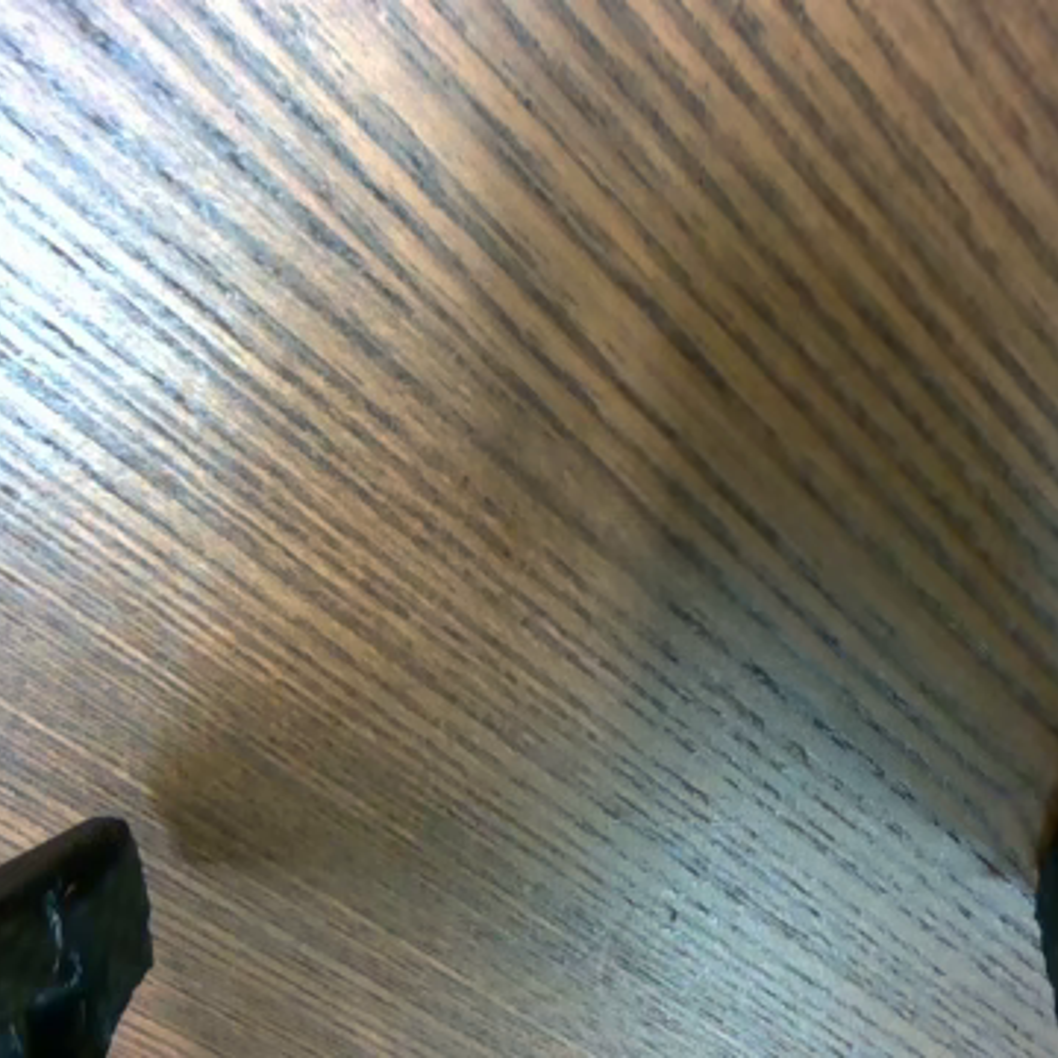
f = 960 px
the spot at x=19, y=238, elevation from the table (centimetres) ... 0
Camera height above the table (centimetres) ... 7
